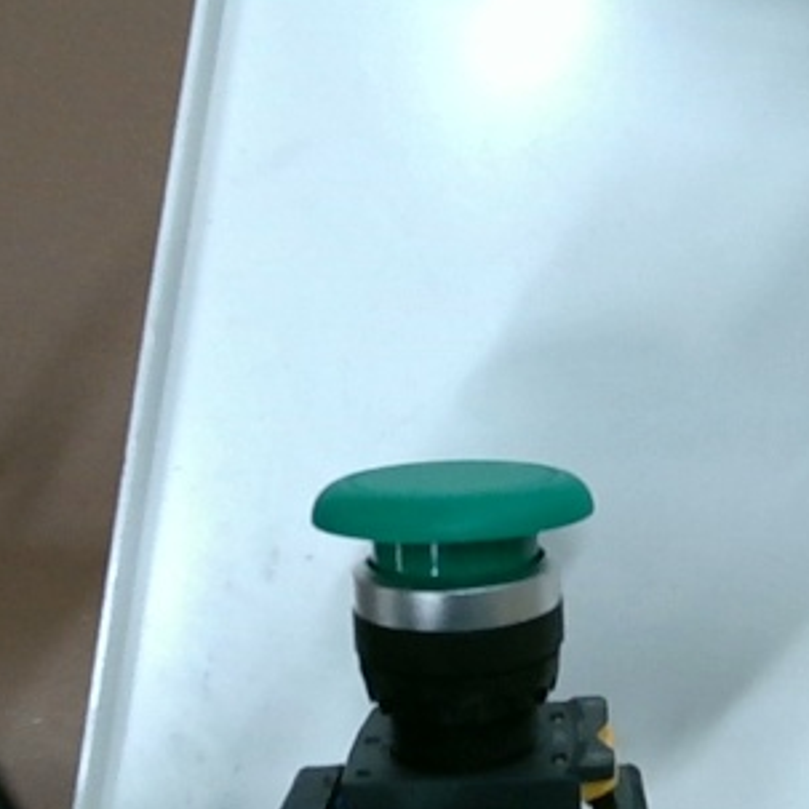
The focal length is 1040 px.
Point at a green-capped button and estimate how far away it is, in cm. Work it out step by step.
Position in the image: (455, 524)
Edges: (330, 533), (589, 514)
Apparent span = sqrt((589 - 330)**2 + (533 - 514)**2) = 260 px
Physical span ~ 3.5 cm
Distance = focal length * physical span / apparent span = 1040 * 3.5 / 260 = 14.0 cm
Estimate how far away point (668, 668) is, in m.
0.244
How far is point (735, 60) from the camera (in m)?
0.229
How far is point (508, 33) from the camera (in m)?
0.229
